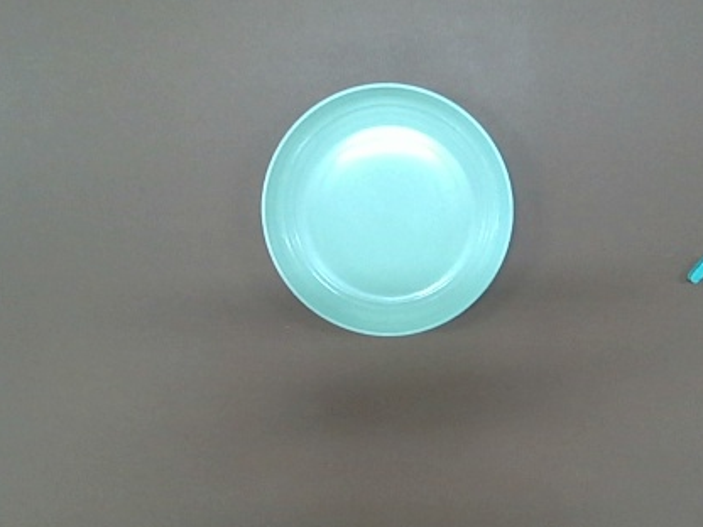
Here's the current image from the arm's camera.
Seen from the camera, pixel (x=222, y=380) lies at a depth of 0.576 metres.
Seen from the camera, pixel (x=313, y=284) lies at a depth of 0.540 metres.
Seen from the camera, pixel (x=17, y=272) lies at a depth of 0.580 metres.
Seen from the camera, pixel (x=474, y=31) lies at a depth of 0.516 metres.
Seen from the camera, pixel (x=237, y=227) lies at a depth of 0.556 metres.
Seen from the camera, pixel (x=234, y=73) lies at a depth of 0.539 metres.
